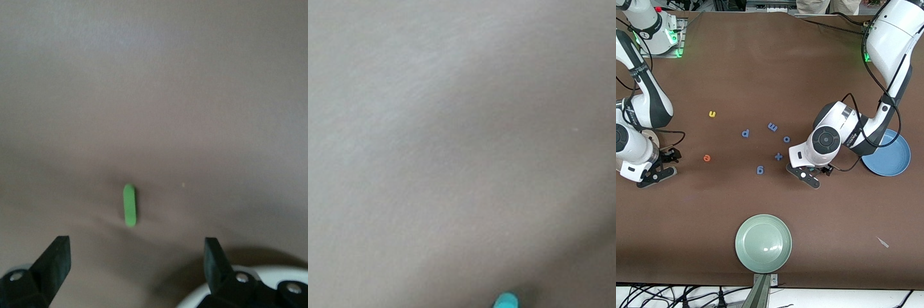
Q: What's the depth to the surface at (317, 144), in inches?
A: 7.7 inches
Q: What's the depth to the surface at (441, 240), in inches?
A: 7.6 inches
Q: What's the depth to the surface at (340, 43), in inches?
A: 7.4 inches
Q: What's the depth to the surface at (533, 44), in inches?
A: 7.1 inches
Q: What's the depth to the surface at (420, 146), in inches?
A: 7.5 inches
